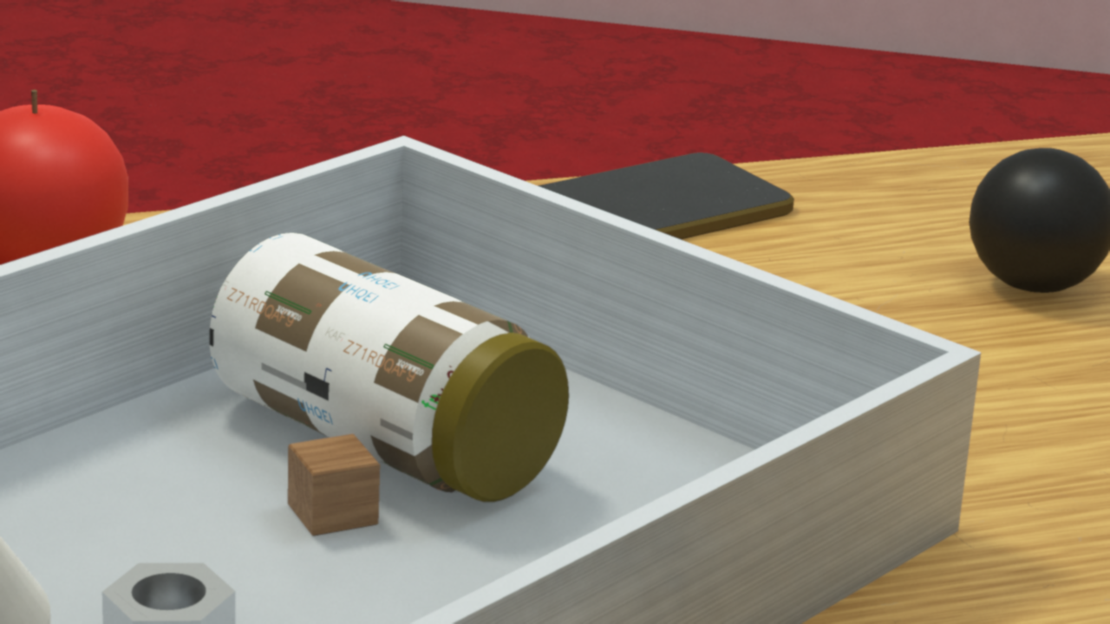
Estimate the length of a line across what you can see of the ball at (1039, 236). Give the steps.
Physical span ≈ 6.5 cm
Opposite edges: (1039, 148), (1039, 292)
Span in the image = 292 - 148 = 144 px
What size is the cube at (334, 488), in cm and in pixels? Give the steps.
Physical span ≈ 3.5 cm
Opposite edges: (326, 438), (341, 530)
Span in the image = sqrt((341 - 326)^2 + (530 - 438)^2) = 93 px
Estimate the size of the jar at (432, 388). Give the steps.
Physical span ≈ 14.7 cm
Opposite edges: (216, 297), (558, 441)
Span in the image = sqrt((558 - 216)^2 + (441 - 297)^2) = 371 px
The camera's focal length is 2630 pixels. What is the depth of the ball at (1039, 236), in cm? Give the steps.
Distance from the camera = focal length * physical span / span in the image = 2630 * 6.5 / 144 = 118.7 cm
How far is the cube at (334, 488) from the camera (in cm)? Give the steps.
Distance from the camera = focal length * physical span / span in the image = 2630 * 3.5 / 93 = 99.0 cm
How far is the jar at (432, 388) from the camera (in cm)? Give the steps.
Distance from the camera = focal length * physical span / span in the image = 2630 * 14.7 / 371 = 104.2 cm
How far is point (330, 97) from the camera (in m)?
4.225
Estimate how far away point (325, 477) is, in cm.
95.8
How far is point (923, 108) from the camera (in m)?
4.321
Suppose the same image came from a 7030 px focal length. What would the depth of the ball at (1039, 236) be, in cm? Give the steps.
Distance from the camera = focal length * physical span / span in the image = 7030 * 6.5 / 144 = 317.3 cm
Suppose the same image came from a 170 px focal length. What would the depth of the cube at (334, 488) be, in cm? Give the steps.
Distance from the camera = focal length * physical span / span in the image = 170 * 3.5 / 93 = 6.4 cm
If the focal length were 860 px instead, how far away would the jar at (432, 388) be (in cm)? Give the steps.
Distance from the camera = focal length * physical span / span in the image = 860 * 14.7 / 371 = 34.1 cm
